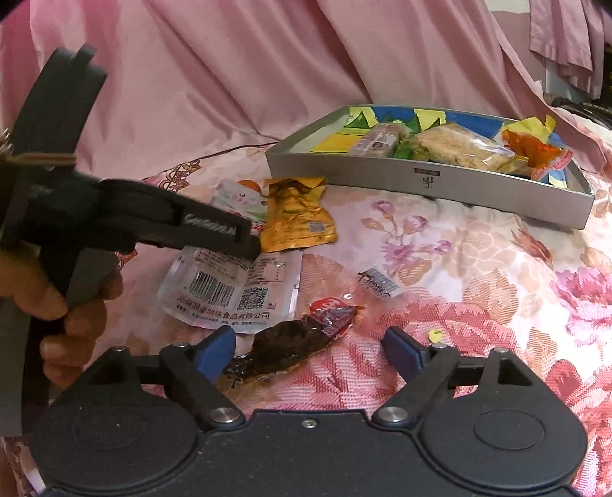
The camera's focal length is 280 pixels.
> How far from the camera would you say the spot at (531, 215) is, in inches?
I'd estimate 7.8 in.
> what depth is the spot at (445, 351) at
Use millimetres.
Approximately 89 mm.
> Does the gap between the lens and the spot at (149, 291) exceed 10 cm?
yes
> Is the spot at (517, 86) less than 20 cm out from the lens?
no
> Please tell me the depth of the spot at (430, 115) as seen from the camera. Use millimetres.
It's roughly 394 mm from the lens.
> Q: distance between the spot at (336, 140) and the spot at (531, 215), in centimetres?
Close to 29.5 cm.
